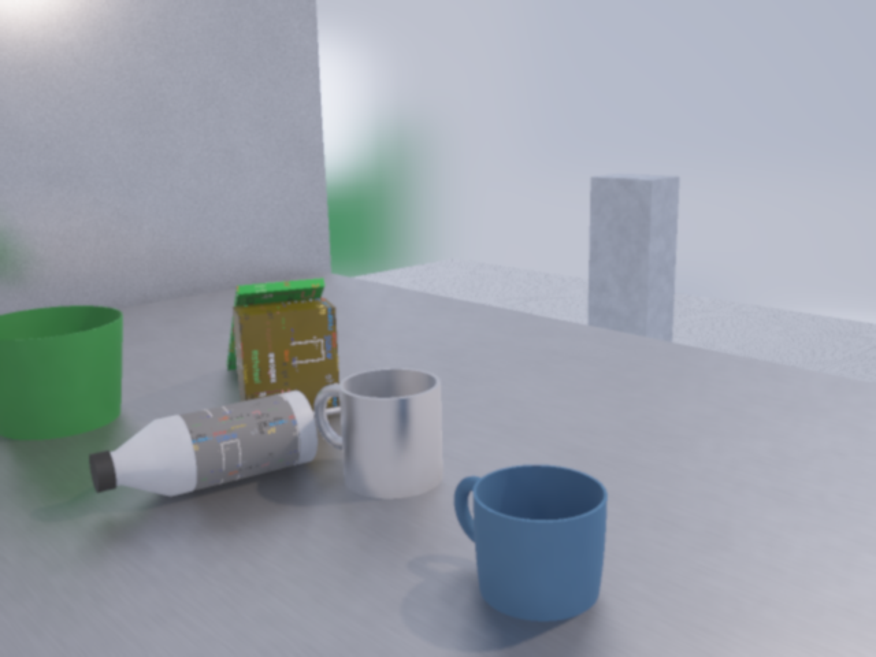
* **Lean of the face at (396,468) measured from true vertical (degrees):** 0
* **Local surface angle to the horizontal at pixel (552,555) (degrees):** 88
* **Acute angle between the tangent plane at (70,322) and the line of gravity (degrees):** 6
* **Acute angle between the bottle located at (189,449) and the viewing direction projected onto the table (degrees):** 58
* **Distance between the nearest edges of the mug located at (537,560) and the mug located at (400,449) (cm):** 9.0
